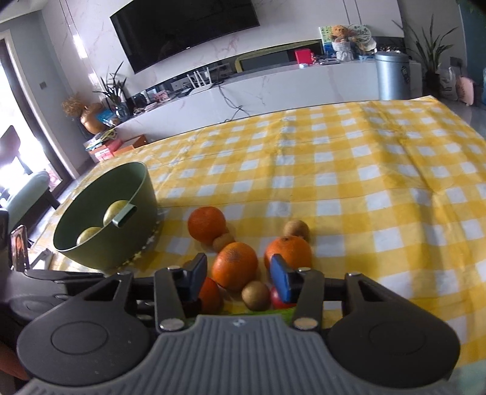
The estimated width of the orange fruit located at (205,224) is 4cm.
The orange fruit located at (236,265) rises 4cm from the table.
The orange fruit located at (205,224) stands 4cm high.
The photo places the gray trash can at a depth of 98cm.
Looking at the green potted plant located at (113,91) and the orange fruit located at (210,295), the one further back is the green potted plant.
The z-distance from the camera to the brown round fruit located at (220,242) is 25cm.
